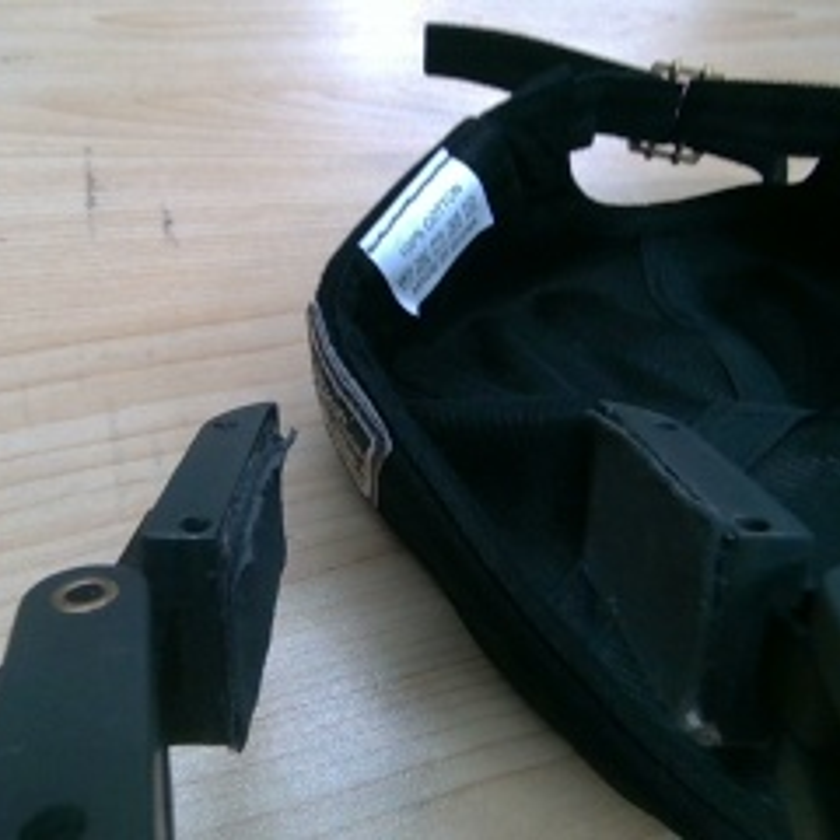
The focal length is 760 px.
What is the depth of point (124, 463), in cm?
16.7
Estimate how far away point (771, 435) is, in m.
0.139
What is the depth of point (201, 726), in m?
0.076
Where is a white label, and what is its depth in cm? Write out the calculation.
Position in the image: (432, 229)
Endpoints: (393, 199), (456, 255)
Size in the image = sqrt((456 - 393)^2 + (255 - 199)^2) = 84 px
Actual size: about 1.7 cm
Depth = focal length * actual size / size in the image = 760 * 1.7 / 84 = 15.4 cm
